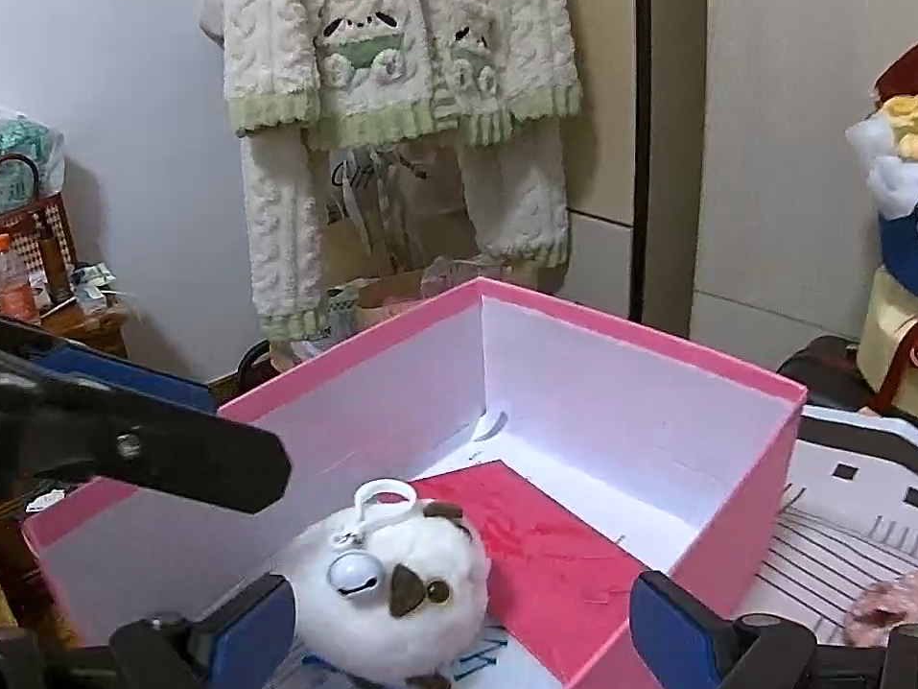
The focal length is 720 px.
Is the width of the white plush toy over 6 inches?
nope

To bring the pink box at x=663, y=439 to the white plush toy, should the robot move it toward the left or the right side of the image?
left

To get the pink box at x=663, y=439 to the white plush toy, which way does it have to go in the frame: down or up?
down

